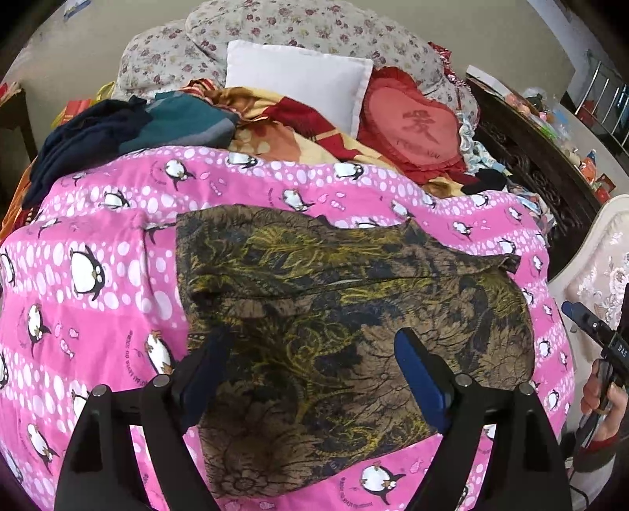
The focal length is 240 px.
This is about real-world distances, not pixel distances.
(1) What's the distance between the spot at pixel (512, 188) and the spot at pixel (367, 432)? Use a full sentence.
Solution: The spot at pixel (512, 188) and the spot at pixel (367, 432) sit about 86.4 cm from each other.
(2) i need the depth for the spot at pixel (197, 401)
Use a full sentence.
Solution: The camera sees the spot at pixel (197, 401) at a depth of 7.0 cm.
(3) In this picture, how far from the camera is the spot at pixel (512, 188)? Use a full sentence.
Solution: Seen from the camera, the spot at pixel (512, 188) lies at a depth of 58.9 cm.
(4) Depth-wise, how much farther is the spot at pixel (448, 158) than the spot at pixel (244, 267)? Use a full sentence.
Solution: With the spot at pixel (244, 267) set to zero depth, the spot at pixel (448, 158) sits at 43.6 cm.
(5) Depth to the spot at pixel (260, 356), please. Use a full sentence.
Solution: The depth at the spot at pixel (260, 356) is 16.2 cm.
